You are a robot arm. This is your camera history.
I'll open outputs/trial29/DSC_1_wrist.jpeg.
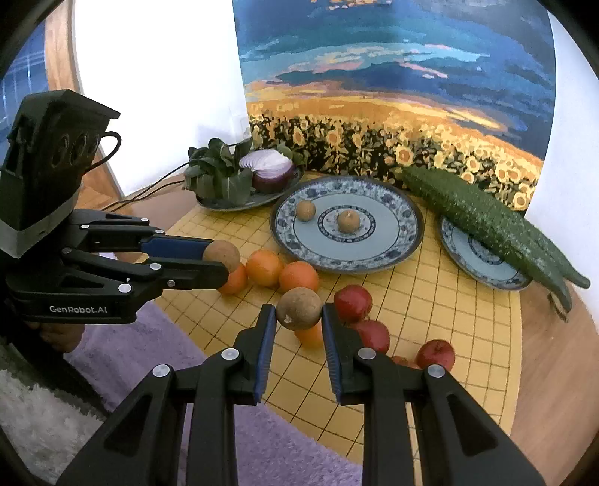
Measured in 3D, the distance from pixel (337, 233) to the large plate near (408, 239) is 79 millimeters.
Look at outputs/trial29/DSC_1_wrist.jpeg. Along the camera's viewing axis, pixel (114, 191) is 426 millimeters out.
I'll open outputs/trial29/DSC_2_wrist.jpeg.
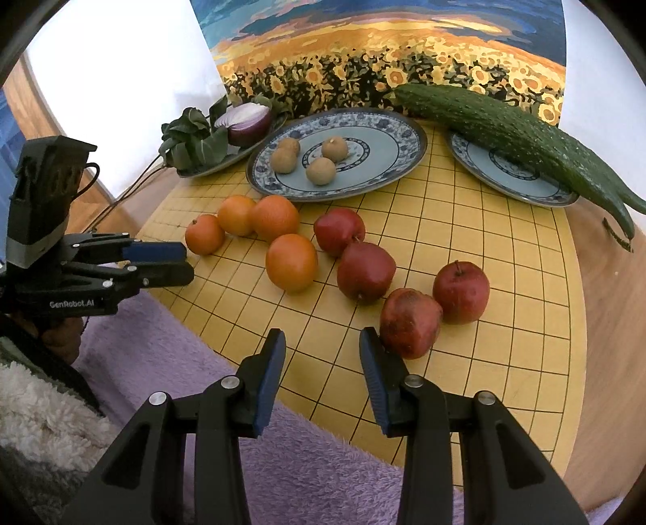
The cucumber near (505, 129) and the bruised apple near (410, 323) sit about 184 millimeters from each other.
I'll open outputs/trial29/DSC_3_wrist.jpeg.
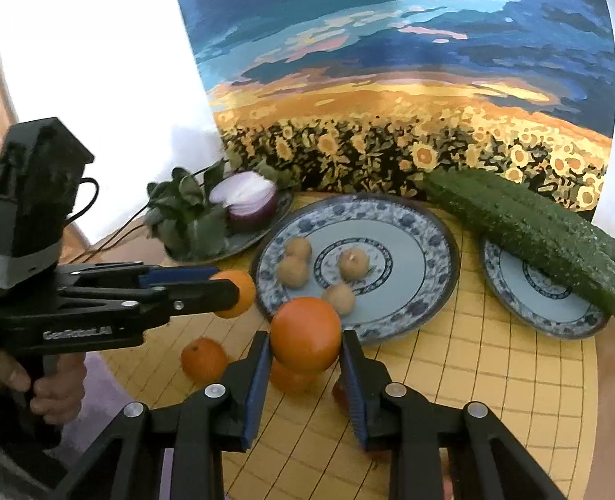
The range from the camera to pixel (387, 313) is 186 millimeters.
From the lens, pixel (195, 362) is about 167 millimeters away.
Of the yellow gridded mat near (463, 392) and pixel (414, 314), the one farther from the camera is pixel (414, 314).
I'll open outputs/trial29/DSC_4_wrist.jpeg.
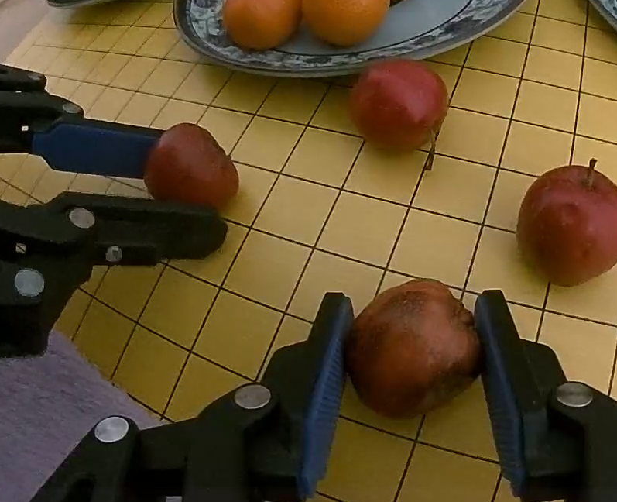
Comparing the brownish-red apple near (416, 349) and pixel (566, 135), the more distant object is pixel (566, 135).
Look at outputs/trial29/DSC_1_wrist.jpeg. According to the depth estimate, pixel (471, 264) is 197 millimeters from the camera.
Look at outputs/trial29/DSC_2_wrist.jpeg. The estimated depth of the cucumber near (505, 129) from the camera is 139 millimeters.
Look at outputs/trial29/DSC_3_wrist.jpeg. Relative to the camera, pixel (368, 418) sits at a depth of 67 millimeters.
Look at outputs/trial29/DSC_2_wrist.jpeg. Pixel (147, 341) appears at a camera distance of 154 millimeters.
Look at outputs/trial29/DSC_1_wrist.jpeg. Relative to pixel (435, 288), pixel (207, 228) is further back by 102 millimeters.
